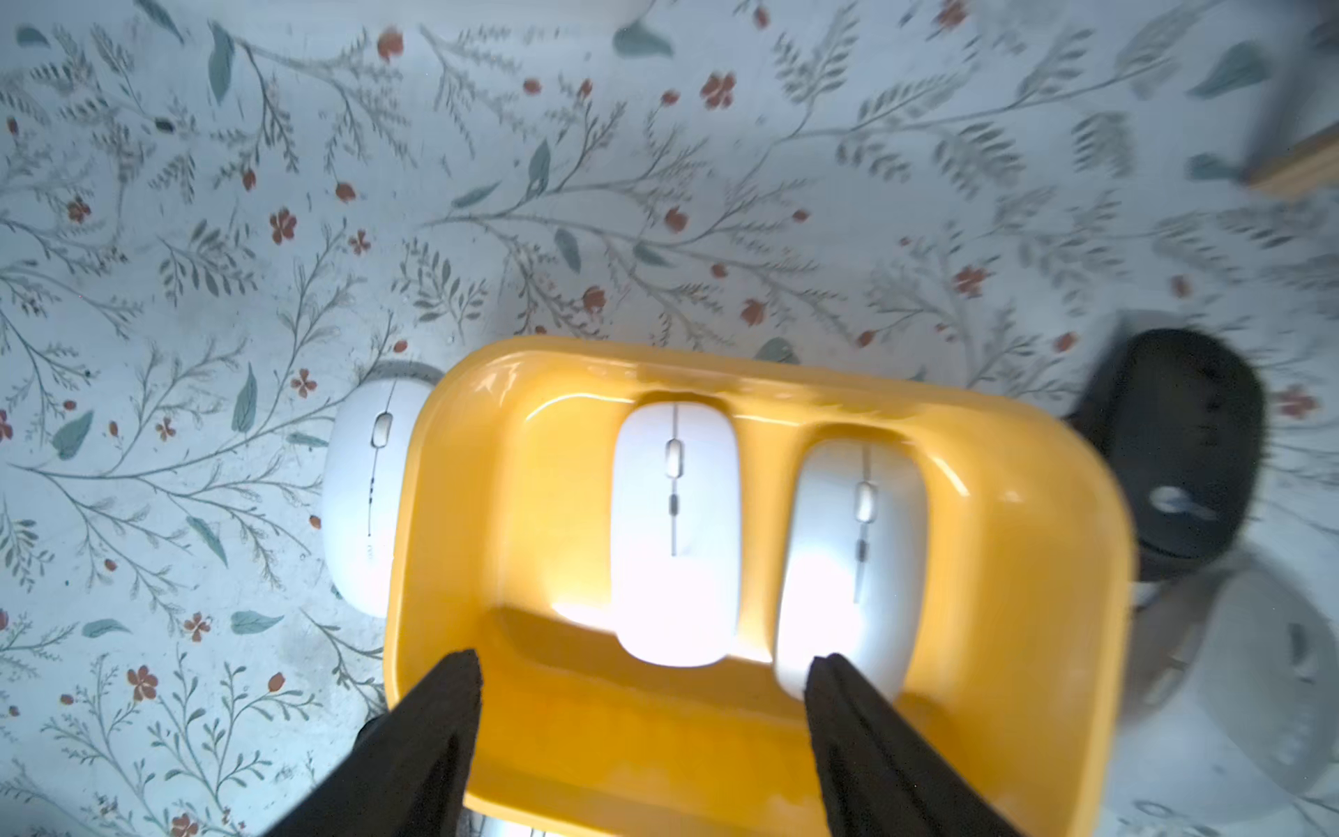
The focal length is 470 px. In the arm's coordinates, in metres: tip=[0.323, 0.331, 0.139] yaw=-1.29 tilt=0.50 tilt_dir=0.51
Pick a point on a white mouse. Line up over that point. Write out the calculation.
White mouse: at (672, 536)
Where the gripper would land: (684, 543)
Gap right in the image ≈ -0.005 m
Gap up in the image ≈ 0.004 m
Image right, in the arm's axes = (cos(yaw), sin(yaw)) = (cos(-1.29), sin(-1.29)) = (0.277, -0.961)
Image up, in the arm's axes = (-sin(yaw), cos(yaw)) = (0.961, 0.277)
Move = gap right × image right + gap up × image up = -0.005 × (0.277, -0.961) + 0.004 × (0.961, 0.277) = (0.002, 0.006) m
Target = tip + move = (0.323, 0.331) + (0.002, 0.006) = (0.325, 0.337) m
Distance to move = √(0.002² + 0.006²) = 0.006 m
Lined up before moving (within 0.02 m)? 0.006 < 0.02, so yes
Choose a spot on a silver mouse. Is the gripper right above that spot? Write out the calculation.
Silver mouse: at (851, 558)
Where the gripper would land: (684, 543)
Gap right in the image ≈ 0.069 m
Gap up in the image ≈ -0.003 m
Image right, in the arm's axes = (cos(yaw), sin(yaw)) = (cos(-1.29), sin(-1.29)) = (0.277, -0.961)
Image up, in the arm's axes = (-sin(yaw), cos(yaw)) = (0.961, 0.277)
Move = gap right × image right + gap up × image up = 0.069 × (0.277, -0.961) + (-0.003) × (0.961, 0.277) = (0.016, -0.067) m
Target = tip + move = (0.323, 0.331) + (0.016, -0.067) = (0.339, 0.264) m
Distance to move = √(0.016² + (-0.067)²) = 0.069 m
Lined up (within 0.02 m)? 0.069 ≥ 0.02, so no
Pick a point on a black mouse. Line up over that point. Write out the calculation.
Black mouse: at (1181, 450)
Where the gripper would land: (684, 543)
Gap right in the image ≈ 0.197 m
Gap up in the image ≈ 0.039 m
Image right, in the arm's axes = (cos(yaw), sin(yaw)) = (cos(-1.29), sin(-1.29)) = (0.277, -0.961)
Image up, in the arm's axes = (-sin(yaw), cos(yaw)) = (0.961, 0.277)
Move = gap right × image right + gap up × image up = 0.197 × (0.277, -0.961) + 0.039 × (0.961, 0.277) = (0.092, -0.179) m
Target = tip + move = (0.323, 0.331) + (0.092, -0.179) = (0.415, 0.152) m
Distance to move = √(0.092² + (-0.179)²) = 0.201 m
Lined up before moving (within 0.02 m)? 0.201 ≥ 0.02, so no
